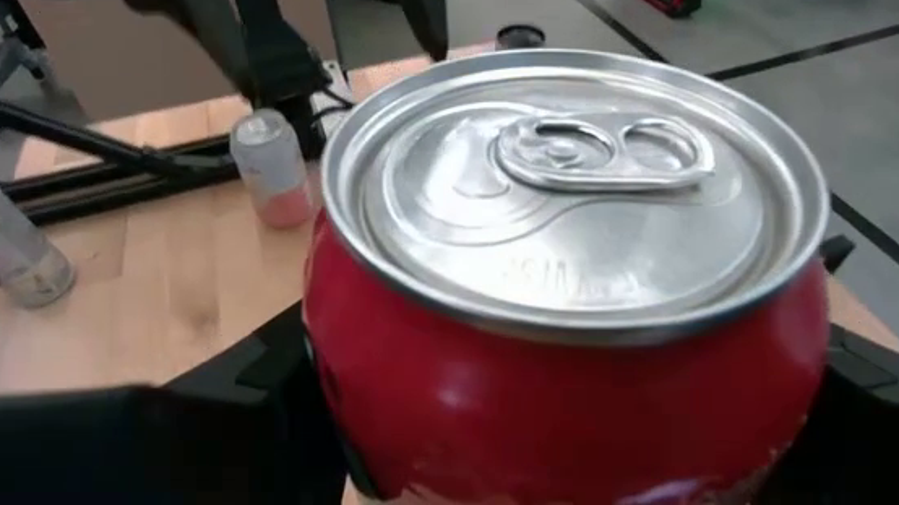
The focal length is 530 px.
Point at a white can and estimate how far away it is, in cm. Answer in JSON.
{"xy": [263, 140], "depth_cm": 51.5}
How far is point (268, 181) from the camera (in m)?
0.54
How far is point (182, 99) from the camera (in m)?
1.84
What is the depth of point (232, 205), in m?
0.63
